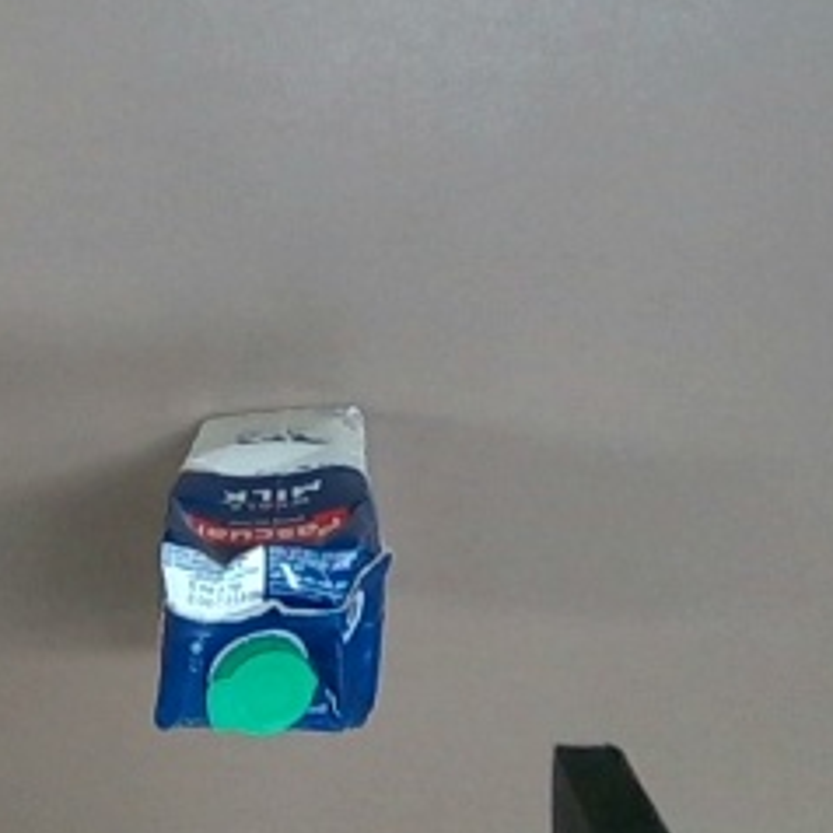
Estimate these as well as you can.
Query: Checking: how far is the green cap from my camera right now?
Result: Its depth is about 416 mm.
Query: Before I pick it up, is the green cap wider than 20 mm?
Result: yep
